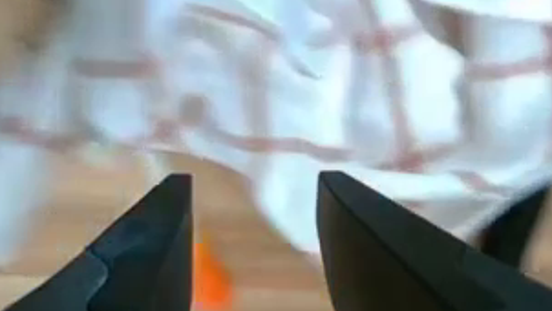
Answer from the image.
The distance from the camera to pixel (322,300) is 345mm.
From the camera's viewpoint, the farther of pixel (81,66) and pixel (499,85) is pixel (499,85).
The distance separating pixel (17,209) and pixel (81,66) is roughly 73mm.
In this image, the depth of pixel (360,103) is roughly 273mm.
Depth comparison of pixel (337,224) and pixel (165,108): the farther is pixel (165,108).
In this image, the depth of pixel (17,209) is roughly 245mm.
